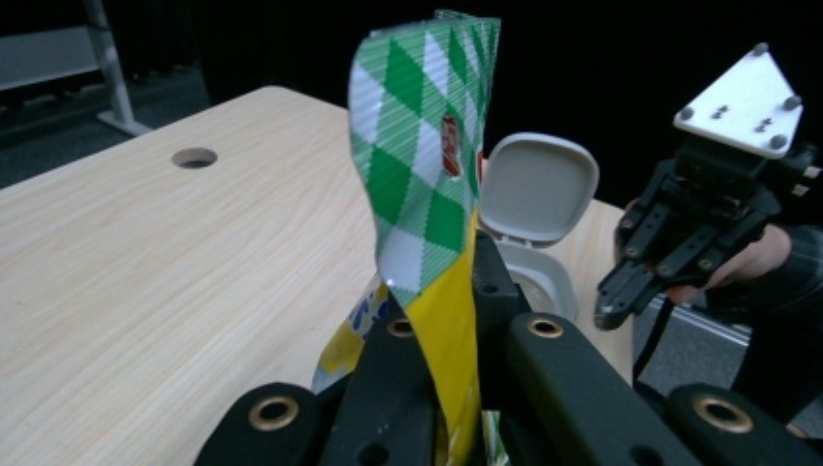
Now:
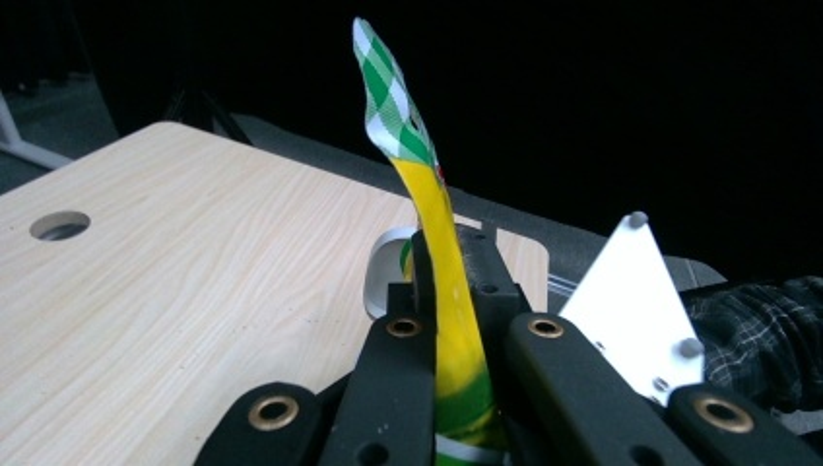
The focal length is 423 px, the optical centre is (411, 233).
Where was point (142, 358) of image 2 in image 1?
[265, 263]
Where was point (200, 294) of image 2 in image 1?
[310, 220]
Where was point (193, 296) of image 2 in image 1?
[304, 221]
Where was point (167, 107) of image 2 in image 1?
hidden
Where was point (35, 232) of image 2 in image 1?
[176, 161]
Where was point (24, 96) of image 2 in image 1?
[136, 84]
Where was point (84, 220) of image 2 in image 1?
[212, 156]
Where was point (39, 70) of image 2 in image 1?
[151, 62]
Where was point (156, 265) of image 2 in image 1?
[272, 194]
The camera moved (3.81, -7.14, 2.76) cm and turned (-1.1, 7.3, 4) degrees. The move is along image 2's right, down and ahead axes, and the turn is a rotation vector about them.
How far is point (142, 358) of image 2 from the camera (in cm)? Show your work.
Same point in image 1: (265, 263)
Lens distortion: small
Without the rotation = (265, 263) rotated by (1.1, -7.3, -4) degrees = (204, 269)
Parallax in y = 269 − 358 = -89 px
Pixels from centre = 269 − 233 = 36 px
Depth = (focal length × move down − pixels from centre × move ahead) / parallax = (423 × (-7.14) − 36 × 2.76) / (-89) = (-3020.22 − 99.36) / (-89) = -3119.58 / (-89) = 35.1 cm
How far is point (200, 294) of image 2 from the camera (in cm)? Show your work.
Same point in image 1: (310, 220)
Lens distortion: small
Without the rotation = (310, 220) rotated by (1.1, -7.3, -4) degrees = (250, 220)
Parallax in y = 220 − 294 = -74 px
Pixels from centre = 220 − 233 = -13 px
Depth = (focal length × move down − pixels from centre × move ahead) / parallax = (423 × (-7.14) − (-13) × 2.76) / (-74) = (-3020.22 − (-35.88)) / (-74) = -2984.34 / (-74) = 40.3 cm
